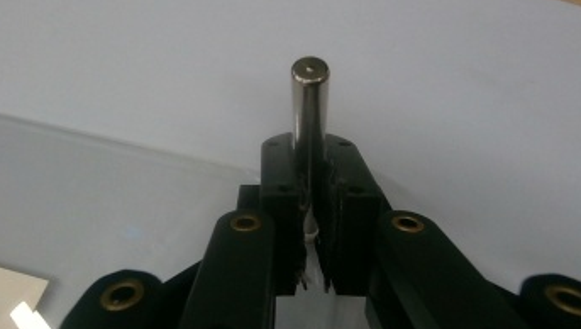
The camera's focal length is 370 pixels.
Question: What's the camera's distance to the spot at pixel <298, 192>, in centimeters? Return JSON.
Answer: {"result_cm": 8.2}

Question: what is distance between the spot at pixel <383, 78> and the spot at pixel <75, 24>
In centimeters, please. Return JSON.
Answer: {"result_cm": 16.3}

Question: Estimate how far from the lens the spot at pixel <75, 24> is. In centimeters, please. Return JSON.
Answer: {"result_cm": 18.8}

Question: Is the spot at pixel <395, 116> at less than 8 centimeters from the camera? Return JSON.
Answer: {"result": false}

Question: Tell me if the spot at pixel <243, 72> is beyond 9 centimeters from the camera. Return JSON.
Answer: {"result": true}

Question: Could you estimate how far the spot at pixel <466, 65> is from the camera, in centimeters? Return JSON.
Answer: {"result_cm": 15.1}

